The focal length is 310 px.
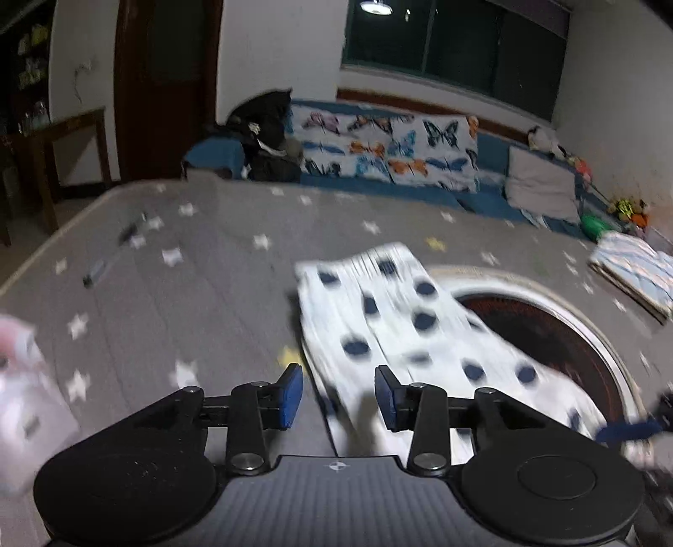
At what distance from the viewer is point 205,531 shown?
3.6 centimetres

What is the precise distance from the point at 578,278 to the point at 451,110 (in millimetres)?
2198

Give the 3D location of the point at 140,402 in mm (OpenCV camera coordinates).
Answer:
(-129, 70, 166)

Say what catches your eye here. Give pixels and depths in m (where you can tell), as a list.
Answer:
- ceiling lamp [375,6]
- dark window [459,40]
- butterfly-print cover [390,147]: 1.600 m
- blue sofa [488,156]: 1.683 m

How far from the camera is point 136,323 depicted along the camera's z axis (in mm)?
217

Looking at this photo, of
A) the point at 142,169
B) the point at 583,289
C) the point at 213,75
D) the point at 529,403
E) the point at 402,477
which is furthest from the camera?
the point at 142,169

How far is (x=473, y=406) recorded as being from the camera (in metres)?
0.092

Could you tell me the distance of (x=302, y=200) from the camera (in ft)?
1.439

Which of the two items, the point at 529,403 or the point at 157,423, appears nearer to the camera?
the point at 157,423

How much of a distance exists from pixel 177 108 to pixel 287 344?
89.45 inches

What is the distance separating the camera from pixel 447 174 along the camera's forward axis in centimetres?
162.9

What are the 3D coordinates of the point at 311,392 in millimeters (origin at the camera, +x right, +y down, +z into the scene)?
(-18, 63, 196)

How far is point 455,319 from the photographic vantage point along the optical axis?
0.827ft

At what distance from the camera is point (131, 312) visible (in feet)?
0.738

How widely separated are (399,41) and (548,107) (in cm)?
153.3

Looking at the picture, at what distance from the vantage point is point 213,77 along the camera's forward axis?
59.46 inches

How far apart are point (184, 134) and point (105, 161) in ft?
2.365

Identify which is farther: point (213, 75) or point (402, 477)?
point (213, 75)
